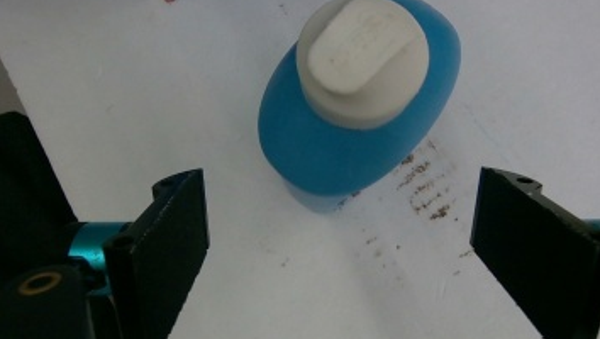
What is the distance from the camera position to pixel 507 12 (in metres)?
0.29

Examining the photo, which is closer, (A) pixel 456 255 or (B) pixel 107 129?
(A) pixel 456 255

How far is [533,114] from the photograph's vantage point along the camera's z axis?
275mm

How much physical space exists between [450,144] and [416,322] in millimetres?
131

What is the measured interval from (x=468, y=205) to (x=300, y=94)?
0.21 metres

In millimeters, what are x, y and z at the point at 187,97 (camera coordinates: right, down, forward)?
(-89, -57, 291)

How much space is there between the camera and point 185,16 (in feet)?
0.99

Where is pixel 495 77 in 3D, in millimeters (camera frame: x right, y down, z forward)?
(150, -71, 280)

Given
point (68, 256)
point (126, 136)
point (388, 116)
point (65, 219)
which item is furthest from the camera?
point (65, 219)

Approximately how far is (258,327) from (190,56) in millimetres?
215

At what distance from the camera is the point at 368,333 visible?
26.0 cm

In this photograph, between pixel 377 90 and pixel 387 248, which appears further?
pixel 387 248

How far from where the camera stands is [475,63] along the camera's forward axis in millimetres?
282

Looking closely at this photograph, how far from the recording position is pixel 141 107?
29.2cm

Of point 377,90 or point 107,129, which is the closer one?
point 377,90

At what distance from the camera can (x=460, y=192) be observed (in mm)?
270

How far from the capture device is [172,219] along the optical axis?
3.02 inches

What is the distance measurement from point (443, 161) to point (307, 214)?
0.355 feet

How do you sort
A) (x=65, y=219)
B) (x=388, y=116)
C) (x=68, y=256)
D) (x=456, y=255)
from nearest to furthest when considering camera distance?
(x=68, y=256)
(x=388, y=116)
(x=456, y=255)
(x=65, y=219)

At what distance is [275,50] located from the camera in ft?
0.96

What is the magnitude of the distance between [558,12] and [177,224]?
335 millimetres

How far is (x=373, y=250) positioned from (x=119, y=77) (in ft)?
0.79

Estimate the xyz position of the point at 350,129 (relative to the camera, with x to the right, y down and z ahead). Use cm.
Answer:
(1.4, -1.1, 10.0)
